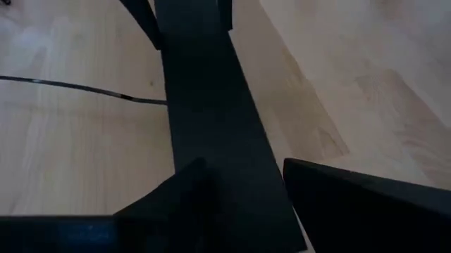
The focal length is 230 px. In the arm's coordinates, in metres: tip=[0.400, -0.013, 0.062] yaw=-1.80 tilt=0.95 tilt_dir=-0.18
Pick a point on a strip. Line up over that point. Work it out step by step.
Strip: pixel (211, 140)
Spot straight below the gripper: (248, 167)
Gap right in the image ~ -0.017 m
Gap up in the image ~ 0.013 m
Image right, in the arm's axes = (cos(yaw), sin(yaw)) = (cos(-1.80), sin(-1.80)) = (-0.227, -0.974)
Image up, in the arm's axes = (-sin(yaw), cos(yaw)) = (0.974, -0.227)
Move = gap right * image right + gap up * image up = -0.017 * (-0.227, -0.974) + 0.013 * (0.974, -0.227) = (0.017, 0.014) m
New position = tip + move = (0.400, -0.013) + (0.017, 0.014) = (0.417, 0.001) m
Distance to move = sqrt(0.017**2 + 0.014**2) = 0.022 m
Already lined up (within 0.02 m)? 0.022 >= 0.02, so no
